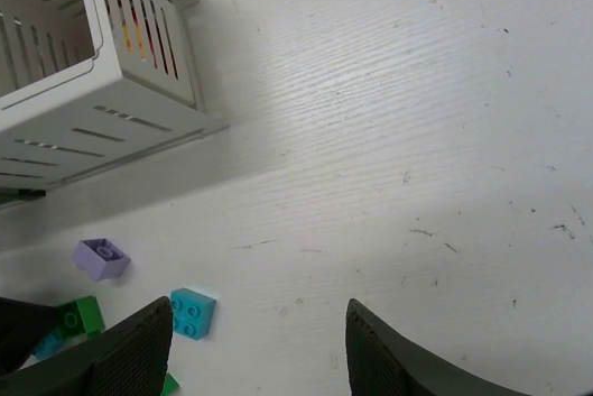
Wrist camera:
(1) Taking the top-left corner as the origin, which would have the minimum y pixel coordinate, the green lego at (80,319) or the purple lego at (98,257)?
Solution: the purple lego
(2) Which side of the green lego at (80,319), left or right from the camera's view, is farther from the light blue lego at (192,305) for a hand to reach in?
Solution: left
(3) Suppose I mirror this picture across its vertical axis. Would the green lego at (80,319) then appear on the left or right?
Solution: right
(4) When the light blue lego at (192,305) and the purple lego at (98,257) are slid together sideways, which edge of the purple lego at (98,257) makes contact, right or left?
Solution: right
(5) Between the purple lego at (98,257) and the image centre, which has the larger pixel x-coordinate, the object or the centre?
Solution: the centre
